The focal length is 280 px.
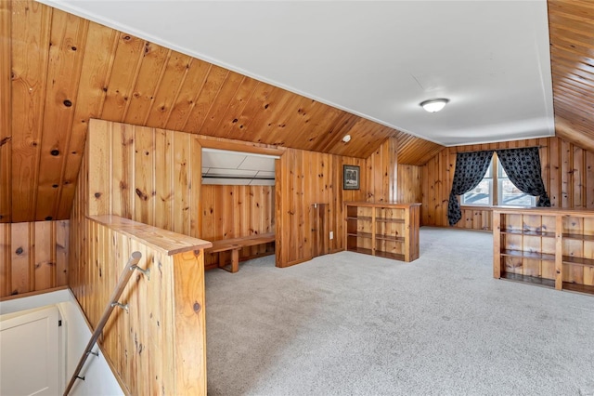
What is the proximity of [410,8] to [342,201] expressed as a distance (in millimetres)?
3784

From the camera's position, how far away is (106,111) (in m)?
2.48

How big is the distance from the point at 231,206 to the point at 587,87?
4.26 m

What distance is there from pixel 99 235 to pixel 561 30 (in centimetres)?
351

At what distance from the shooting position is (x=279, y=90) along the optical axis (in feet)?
10.2

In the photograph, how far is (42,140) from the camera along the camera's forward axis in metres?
2.40

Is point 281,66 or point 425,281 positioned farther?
point 425,281

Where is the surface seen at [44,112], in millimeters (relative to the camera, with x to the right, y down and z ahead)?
(-1985, -674, 2205)

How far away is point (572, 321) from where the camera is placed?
251 cm

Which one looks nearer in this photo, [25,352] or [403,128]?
[25,352]

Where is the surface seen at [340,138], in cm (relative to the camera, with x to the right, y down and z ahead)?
(71, -98, 461)

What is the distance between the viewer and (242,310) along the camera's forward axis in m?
2.77

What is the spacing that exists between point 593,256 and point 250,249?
4.56 metres

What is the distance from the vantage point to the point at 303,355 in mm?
2008

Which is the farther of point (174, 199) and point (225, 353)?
point (174, 199)

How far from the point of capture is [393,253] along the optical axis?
4.97m

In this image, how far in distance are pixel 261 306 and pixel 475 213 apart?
6837 mm

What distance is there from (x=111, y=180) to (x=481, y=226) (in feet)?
26.5

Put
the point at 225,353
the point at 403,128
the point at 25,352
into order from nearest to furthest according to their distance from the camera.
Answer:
1. the point at 225,353
2. the point at 25,352
3. the point at 403,128

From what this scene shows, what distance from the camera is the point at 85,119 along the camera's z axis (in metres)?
2.46

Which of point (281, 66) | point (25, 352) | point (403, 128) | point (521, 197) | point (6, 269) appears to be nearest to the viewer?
point (281, 66)

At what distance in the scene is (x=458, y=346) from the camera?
2105 mm

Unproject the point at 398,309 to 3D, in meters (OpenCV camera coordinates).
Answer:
(1.00, 1.10, 2.78)
